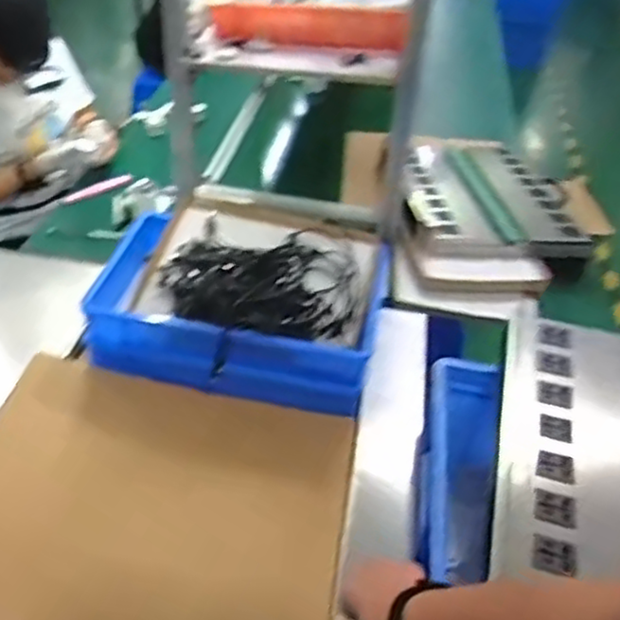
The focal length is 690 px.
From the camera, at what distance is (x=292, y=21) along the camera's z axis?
1.324 m

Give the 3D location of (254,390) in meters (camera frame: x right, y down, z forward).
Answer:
(-0.086, 0.121, 1.040)

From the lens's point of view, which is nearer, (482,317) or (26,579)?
(26,579)

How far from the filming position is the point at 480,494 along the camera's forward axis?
0.977m

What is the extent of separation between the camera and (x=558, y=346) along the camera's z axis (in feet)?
3.260

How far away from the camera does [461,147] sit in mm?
1758

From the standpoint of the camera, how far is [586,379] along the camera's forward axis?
970 mm

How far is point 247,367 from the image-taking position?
39.76 inches

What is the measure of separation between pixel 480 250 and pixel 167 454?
0.782 metres

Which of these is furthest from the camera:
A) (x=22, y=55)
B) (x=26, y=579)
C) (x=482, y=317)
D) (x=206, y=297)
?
(x=22, y=55)

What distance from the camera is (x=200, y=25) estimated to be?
4.320 feet

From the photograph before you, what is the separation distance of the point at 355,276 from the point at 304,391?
0.215 m

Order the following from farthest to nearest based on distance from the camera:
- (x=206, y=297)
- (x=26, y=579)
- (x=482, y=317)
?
(x=482, y=317) > (x=206, y=297) > (x=26, y=579)

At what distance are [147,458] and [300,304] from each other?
1.007 ft

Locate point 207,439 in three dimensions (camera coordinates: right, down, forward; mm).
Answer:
(-148, 185, 980)

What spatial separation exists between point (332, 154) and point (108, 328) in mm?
1367

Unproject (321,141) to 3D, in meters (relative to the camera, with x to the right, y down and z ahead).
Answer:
(0.032, -0.543, 2.229)

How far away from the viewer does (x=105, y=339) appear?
1032 mm

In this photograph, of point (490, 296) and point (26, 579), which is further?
point (490, 296)

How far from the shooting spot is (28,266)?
129.1 centimetres

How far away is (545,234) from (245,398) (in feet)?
2.521

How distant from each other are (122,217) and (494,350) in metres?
0.846

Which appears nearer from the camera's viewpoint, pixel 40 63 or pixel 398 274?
pixel 398 274
